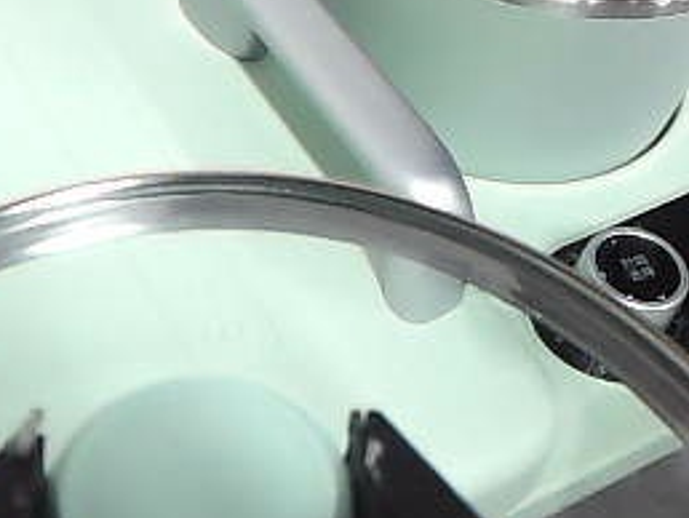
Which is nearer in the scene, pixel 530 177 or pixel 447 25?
pixel 447 25

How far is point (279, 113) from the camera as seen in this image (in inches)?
15.45

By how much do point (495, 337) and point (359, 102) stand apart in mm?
77

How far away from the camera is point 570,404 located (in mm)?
377

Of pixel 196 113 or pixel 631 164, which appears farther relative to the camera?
pixel 631 164

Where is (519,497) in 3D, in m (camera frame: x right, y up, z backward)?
(0.048, -0.066, -0.352)

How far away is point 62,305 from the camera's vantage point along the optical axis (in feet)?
1.098

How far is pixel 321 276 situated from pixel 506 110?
9.4 cm

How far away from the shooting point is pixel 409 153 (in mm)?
341

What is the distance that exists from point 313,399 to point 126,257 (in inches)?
2.68

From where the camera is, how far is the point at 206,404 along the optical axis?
118 millimetres

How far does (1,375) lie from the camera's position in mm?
318

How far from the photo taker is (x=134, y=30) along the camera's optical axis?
40.5cm

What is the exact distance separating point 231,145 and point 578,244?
0.409 feet

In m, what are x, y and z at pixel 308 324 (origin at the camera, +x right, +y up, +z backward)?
(-0.010, -0.018, -0.345)

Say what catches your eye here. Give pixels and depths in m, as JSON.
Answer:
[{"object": "steamer", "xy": [527, 65], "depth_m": 0.388}]

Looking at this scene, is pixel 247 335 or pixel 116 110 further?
pixel 116 110

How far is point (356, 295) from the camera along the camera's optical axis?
354 mm
